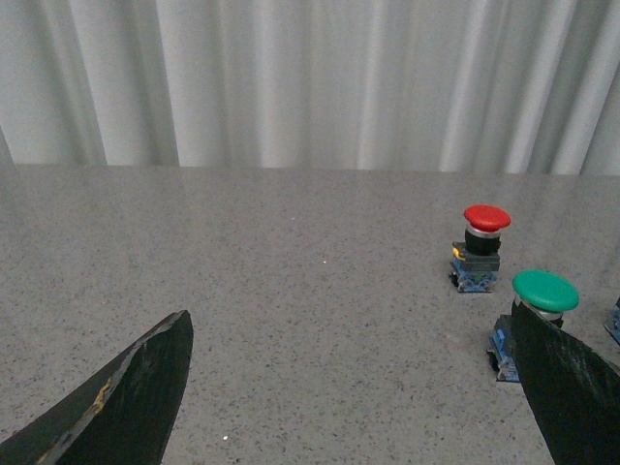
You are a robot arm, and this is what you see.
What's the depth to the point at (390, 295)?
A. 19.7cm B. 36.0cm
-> B. 36.0cm
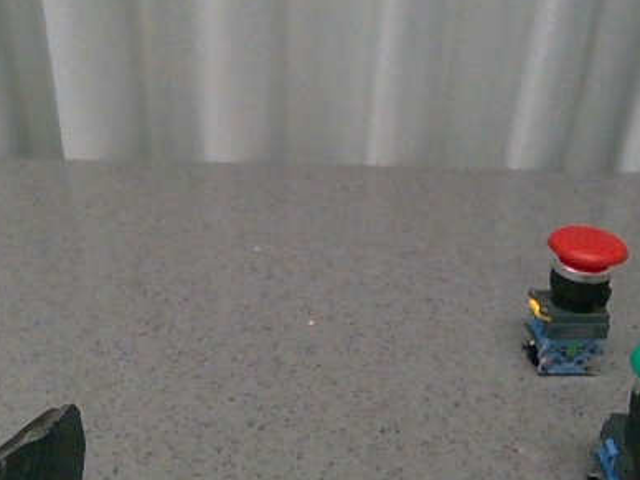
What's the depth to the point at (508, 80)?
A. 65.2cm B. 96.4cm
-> A. 65.2cm
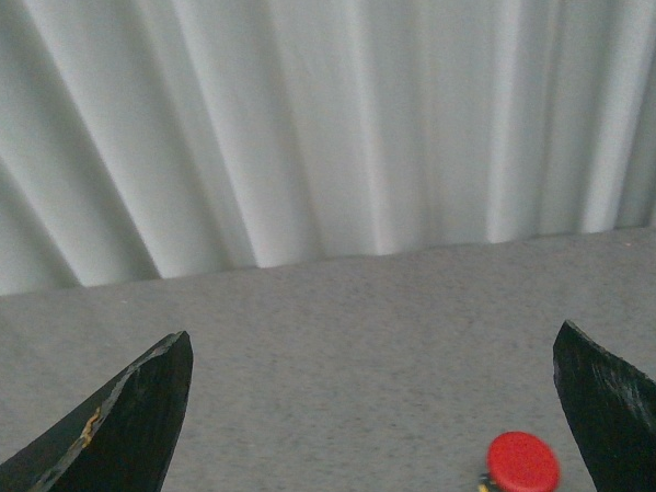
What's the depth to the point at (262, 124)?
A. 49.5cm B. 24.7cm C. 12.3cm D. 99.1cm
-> A. 49.5cm
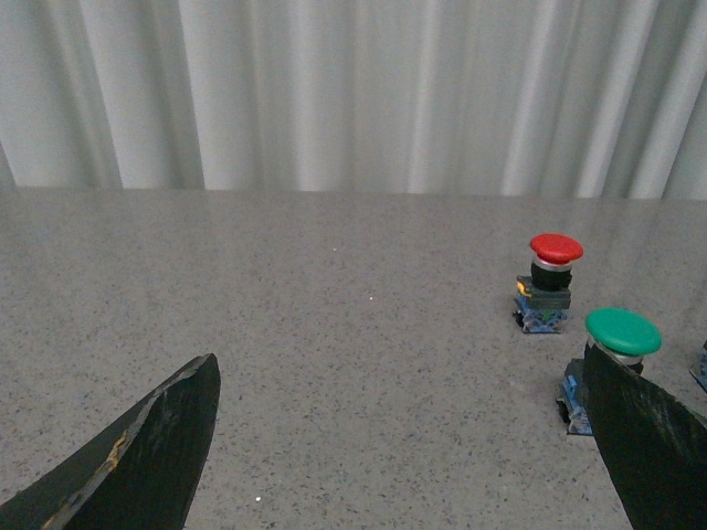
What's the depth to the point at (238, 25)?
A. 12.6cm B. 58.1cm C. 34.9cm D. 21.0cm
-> B. 58.1cm
